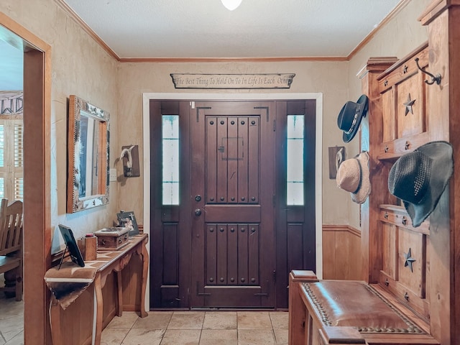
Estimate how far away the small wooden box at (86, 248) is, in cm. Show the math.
Opposite edges: (87, 234), (87, 261)
Actual span: about 17.9 cm
Span in the image = 261 - 234 = 27 px
Focal length: about 310 px
Depth = focal length * actual span / span in the image = 310 * 17.9 / 27 = 205.5 cm
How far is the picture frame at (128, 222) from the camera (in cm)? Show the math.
Opposite edges: (124, 211), (130, 235)
Actual span: about 24.0 cm
Span in the image = sqrt((130 - 124)^2 + (235 - 211)^2) = 25 px
Depth = focal length * actual span / span in the image = 310 * 24.0 / 25 = 297.6 cm
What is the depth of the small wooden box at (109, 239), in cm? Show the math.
Opposite edges: (93, 234), (129, 230)
Actual span: about 27.8 cm
Span in the image = sqrt((129 - 93)^2 + (234 - 230)^2) = 36 px
Depth = focal length * actual span / span in the image = 310 * 27.8 / 36 = 239.4 cm
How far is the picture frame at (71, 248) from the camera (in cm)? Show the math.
Opposite edges: (59, 224), (60, 267)
Actual span: about 26.1 cm
Span in the image = sqrt((60 - 59)^2 + (267 - 224)^2) = 43 px
Depth = focal length * actual span / span in the image = 310 * 26.1 / 43 = 188.2 cm
